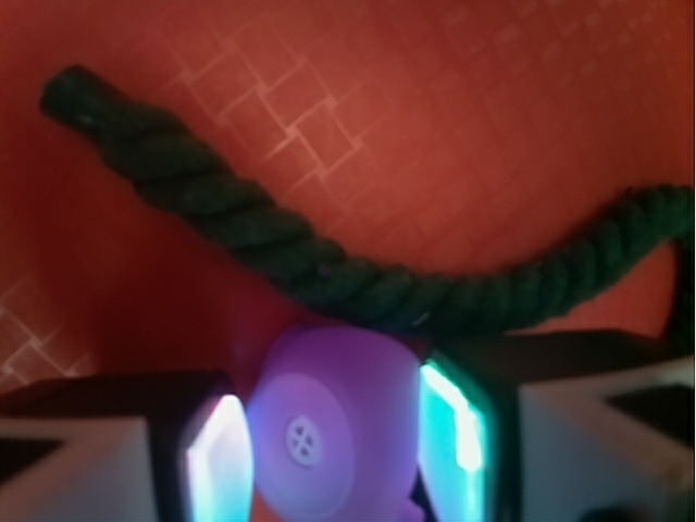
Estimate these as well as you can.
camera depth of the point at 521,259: 3 inches
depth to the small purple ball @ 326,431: 2 inches
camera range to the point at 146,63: 2 inches
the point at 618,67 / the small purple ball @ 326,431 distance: 4 inches
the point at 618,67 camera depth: 3 inches
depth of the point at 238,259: 2 inches
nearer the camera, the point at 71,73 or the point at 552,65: the point at 71,73
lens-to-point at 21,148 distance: 2 inches
